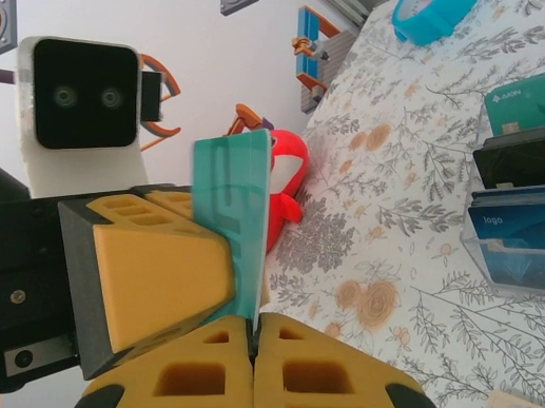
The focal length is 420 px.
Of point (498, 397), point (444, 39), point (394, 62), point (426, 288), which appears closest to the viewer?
point (498, 397)

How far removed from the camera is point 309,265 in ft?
1.632

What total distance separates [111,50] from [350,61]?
0.608 m

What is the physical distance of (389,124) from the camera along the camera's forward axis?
50.5cm

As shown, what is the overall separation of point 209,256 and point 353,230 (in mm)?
368

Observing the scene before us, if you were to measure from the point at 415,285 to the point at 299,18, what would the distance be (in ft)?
2.009

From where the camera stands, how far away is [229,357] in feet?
0.237

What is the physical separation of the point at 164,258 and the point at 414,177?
0.356 meters

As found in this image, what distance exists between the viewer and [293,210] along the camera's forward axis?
1.863 ft

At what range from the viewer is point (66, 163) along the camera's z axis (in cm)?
16.2

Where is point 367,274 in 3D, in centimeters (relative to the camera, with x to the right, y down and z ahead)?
(9.0, 6.7, 40.6)

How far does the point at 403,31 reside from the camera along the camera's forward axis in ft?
1.759

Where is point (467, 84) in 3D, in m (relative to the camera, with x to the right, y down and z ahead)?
(0.196, -0.120, 0.422)

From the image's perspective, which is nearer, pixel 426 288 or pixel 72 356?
pixel 72 356

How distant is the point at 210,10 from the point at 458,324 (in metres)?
0.649

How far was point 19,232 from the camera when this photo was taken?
14.2cm

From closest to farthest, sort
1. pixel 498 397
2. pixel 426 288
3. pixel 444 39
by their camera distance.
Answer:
pixel 498 397 → pixel 426 288 → pixel 444 39

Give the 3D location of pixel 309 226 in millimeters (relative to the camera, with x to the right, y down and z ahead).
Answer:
(47, 28, 543)

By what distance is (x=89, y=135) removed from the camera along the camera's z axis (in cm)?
16.3

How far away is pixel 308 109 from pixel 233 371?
0.786 m

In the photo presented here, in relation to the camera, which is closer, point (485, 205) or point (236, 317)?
point (236, 317)

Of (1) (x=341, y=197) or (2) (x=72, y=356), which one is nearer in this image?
(2) (x=72, y=356)

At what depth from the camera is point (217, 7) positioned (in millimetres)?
726
